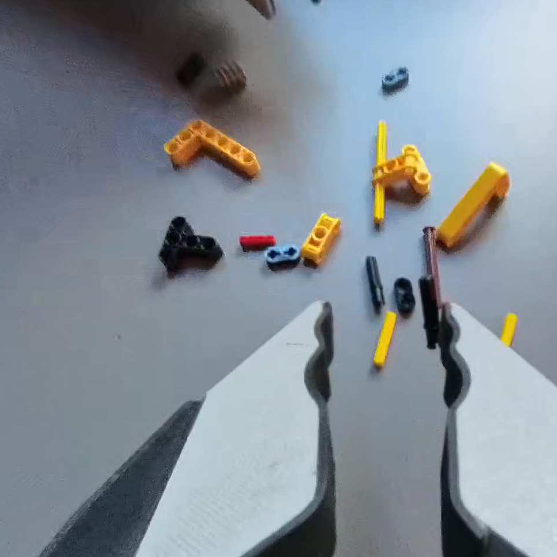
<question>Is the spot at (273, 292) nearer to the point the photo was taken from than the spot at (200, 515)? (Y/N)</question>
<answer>N</answer>
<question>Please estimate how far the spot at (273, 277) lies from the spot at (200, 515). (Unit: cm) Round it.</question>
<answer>15 cm</answer>
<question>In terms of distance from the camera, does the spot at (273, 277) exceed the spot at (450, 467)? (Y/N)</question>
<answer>Y</answer>
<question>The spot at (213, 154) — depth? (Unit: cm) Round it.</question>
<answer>25 cm</answer>
